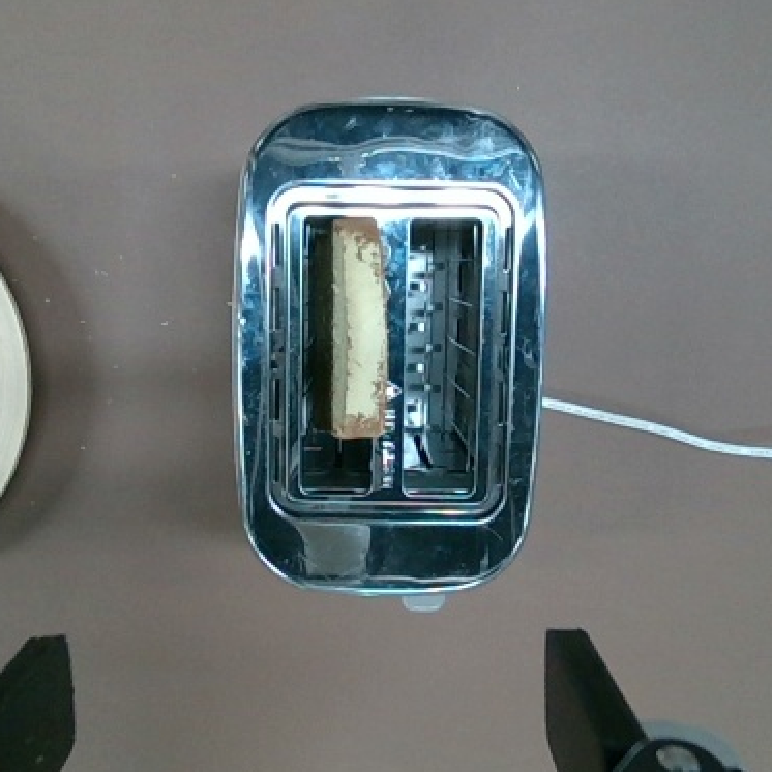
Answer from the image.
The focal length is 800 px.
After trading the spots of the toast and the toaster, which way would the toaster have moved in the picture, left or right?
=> left
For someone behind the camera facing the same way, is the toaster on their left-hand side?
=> no
